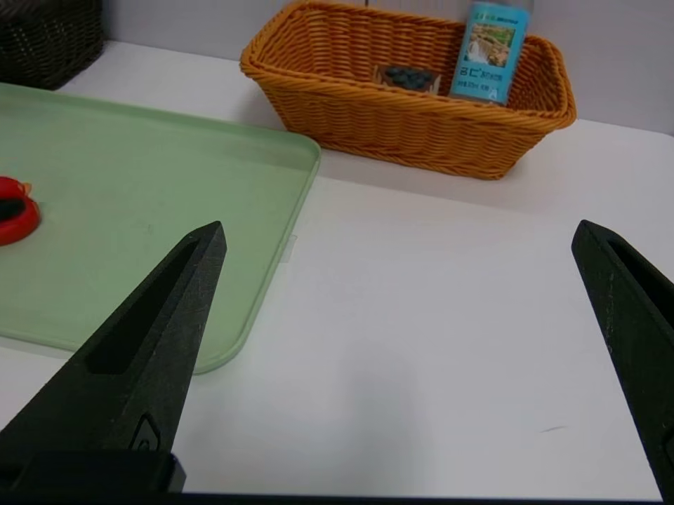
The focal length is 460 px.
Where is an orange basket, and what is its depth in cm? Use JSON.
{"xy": [312, 55], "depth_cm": 52.0}
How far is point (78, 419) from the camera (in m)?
0.068
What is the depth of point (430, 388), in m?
0.284
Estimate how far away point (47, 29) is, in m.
0.451
